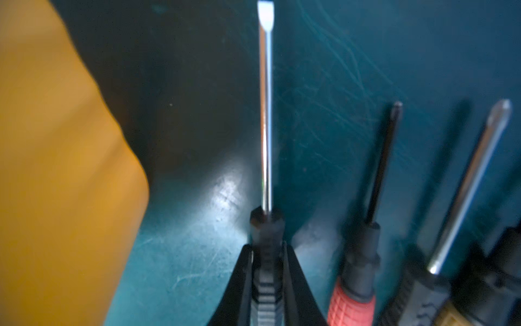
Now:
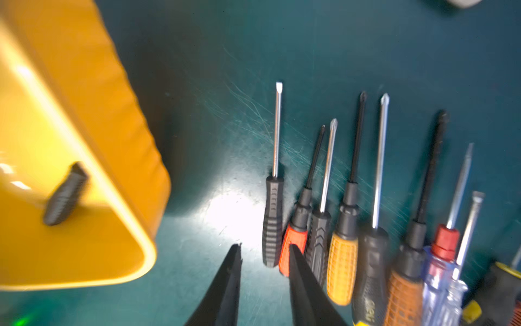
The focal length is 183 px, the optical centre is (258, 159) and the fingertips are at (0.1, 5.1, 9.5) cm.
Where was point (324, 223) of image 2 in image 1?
[441, 298]
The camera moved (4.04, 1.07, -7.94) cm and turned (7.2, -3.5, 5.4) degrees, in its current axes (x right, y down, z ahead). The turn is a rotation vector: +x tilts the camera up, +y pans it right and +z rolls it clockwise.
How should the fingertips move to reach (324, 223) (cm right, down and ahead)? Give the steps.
In image 1: (441, 298)
Lens distortion: small
Without the rotation = (441, 298) rotated by (-7.2, 3.5, -5.4) degrees = (504, 328)
Shift in x = 504 - 324 = 180 px
Pixels from centre = 504 - 258 = 246 px
Depth = (focal length * move right - pixels from centre * move ahead) / shift = (183 * 4.04 - 246 * (-7.94)) / 180 = (739.32 - (-1953.24)) / 180 = 2692.56 / 180 = 15.0 cm
Right of the camera: about 5.3 cm
Down from the camera: about 4.9 cm
Offset = (right, down, depth) - fingertips = (5.3, 4.9, 15.0) - (0.1, 5.1, 9.5) = (5.2, -0.2, 5.5) cm
Between the fingers? no
